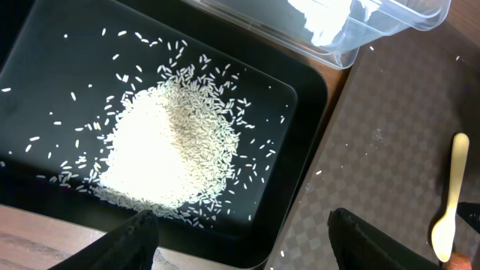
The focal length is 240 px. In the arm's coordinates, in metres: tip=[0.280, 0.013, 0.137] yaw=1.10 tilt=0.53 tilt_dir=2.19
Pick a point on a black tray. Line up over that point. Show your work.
Black tray: at (43, 67)
Spot straight below the gripper: (200, 172)
Gap right in the picture ≈ -0.130 m
Gap up in the picture ≈ 0.089 m
Picture right, in the arm's axes = (cos(yaw), sin(yaw)) = (cos(1.10), sin(1.10)) = (0.454, 0.891)
Picture up, in the arm's axes = (-sin(yaw), cos(yaw)) = (-0.891, 0.454)
Move = gap right * picture right + gap up * picture up = -0.130 * (0.454, 0.891) + 0.089 * (-0.891, 0.454) = (-0.138, -0.075) m
Goal = tip + move = (0.280, 0.013) + (-0.138, -0.075) = (0.142, -0.062) m
Length of the move = sqrt((-0.138)^2 + (-0.075)^2) = 0.157 m
Lined up already (within 0.02 m)? 0.157 >= 0.02, so no
